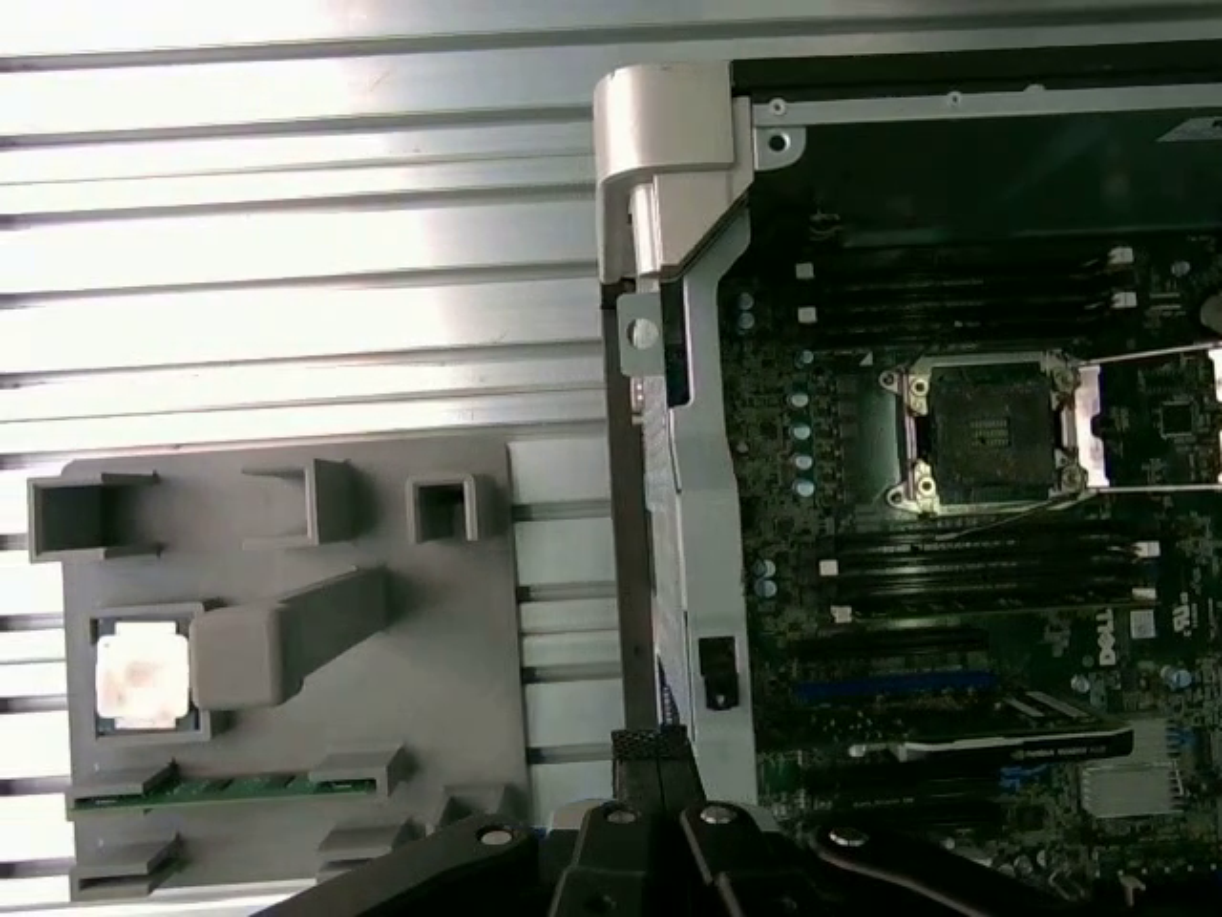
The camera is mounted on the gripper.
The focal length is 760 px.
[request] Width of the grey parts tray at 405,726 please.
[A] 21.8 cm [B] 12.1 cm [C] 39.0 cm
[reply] [A]
